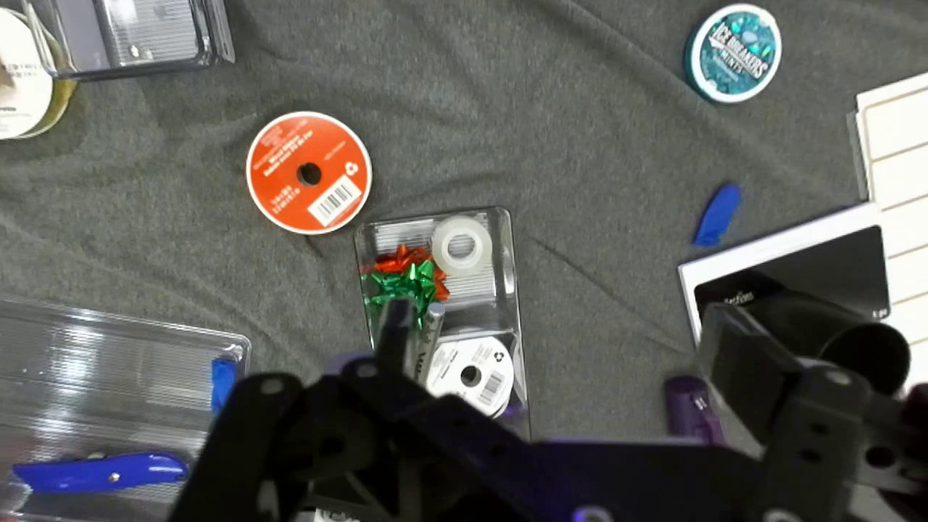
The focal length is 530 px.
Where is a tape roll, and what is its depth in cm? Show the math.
Position in the image: (459, 229)
Edge pixels: (431, 245), (491, 245)
Apparent size = 491 − 431 = 60 px
True size ≈ 5.4 cm
Distance from the camera = focal length × true size ÷ apparent size = 530 × 5.4 ÷ 60 = 47.7 cm
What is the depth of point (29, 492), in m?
0.475
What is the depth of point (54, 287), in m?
0.467
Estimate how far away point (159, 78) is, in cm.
43.7
